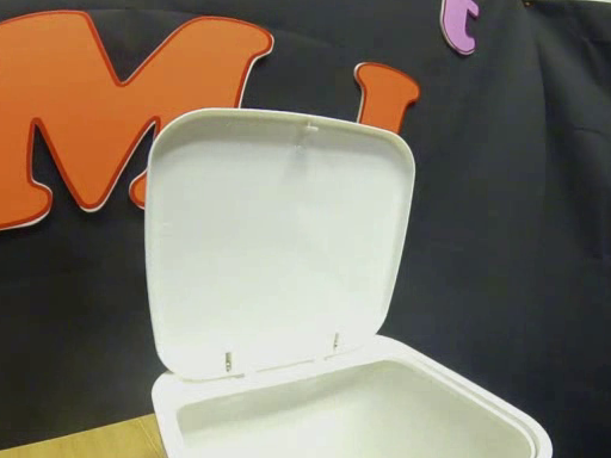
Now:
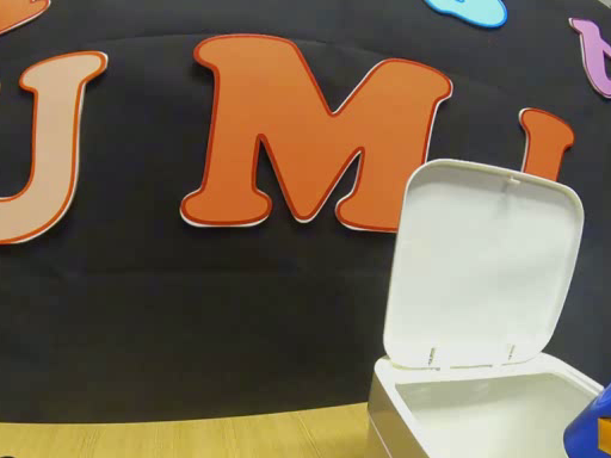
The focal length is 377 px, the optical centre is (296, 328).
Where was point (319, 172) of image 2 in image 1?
[105, 151]
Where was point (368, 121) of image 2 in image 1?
[164, 86]
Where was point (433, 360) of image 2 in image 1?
[233, 366]
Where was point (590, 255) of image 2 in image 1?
[436, 218]
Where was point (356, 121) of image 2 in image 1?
[149, 88]
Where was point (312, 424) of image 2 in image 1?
[151, 431]
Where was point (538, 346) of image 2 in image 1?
[371, 329]
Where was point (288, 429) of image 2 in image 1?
[126, 442]
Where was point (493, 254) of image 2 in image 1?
[290, 225]
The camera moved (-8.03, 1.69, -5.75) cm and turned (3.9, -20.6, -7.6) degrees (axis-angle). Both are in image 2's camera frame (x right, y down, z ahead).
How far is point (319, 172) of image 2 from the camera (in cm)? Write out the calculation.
In image 1: (105, 151)
Lens distortion: too large to triangulate
Depth: about 47.7 cm
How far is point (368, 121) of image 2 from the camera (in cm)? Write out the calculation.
In image 1: (164, 86)
Lens distortion: too large to triangulate
Depth: about 45.3 cm
